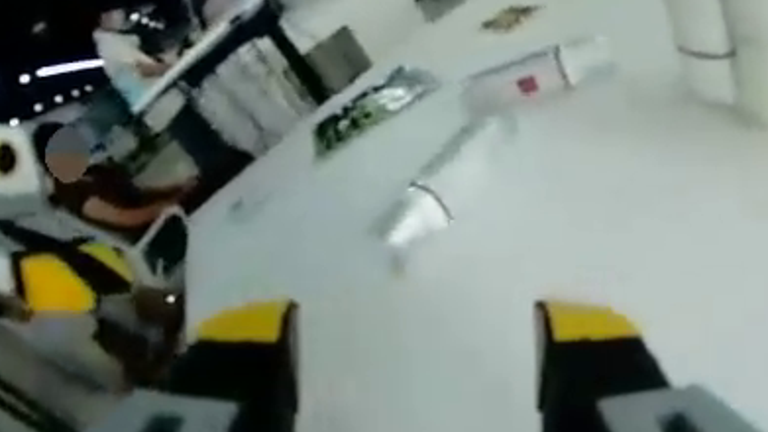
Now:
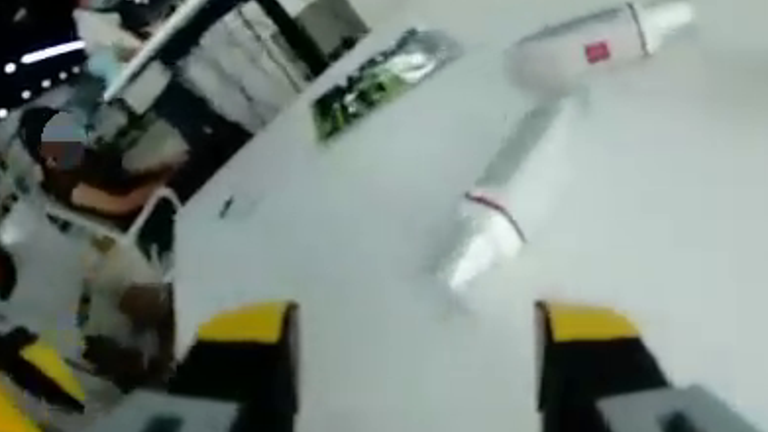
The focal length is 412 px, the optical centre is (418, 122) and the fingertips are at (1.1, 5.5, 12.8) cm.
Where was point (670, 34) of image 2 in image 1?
[591, 70]
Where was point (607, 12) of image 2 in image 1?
[542, 53]
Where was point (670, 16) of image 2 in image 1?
[591, 55]
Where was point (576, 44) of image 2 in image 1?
[513, 78]
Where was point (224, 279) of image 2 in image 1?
[232, 277]
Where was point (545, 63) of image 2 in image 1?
[487, 95]
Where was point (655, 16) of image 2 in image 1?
[577, 55]
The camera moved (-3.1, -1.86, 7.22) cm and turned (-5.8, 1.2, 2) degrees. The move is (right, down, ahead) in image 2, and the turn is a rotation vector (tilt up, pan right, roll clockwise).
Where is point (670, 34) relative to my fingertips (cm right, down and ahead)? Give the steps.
In image 1: (591, 70)
Lens distortion: too large to triangulate
Depth ≈ 21.7 cm
Right of the camera ≈ 15.7 cm
Down from the camera ≈ -5.5 cm
Offset = (right, down, depth) − fingertips = (15.7, -5.5, 21.7) − (1.1, 5.5, 12.8) = (14.6, -11.0, 8.9) cm
Between the fingers? no
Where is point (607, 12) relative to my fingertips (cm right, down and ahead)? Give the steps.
In image 1: (542, 53)
Lens distortion: too large to triangulate
Depth ≈ 22.5 cm
Right of the camera ≈ 11.5 cm
Down from the camera ≈ -6.7 cm
Offset = (right, down, depth) − fingertips = (11.5, -6.7, 22.5) − (1.1, 5.5, 12.8) = (10.4, -12.2, 9.7) cm
Between the fingers? no
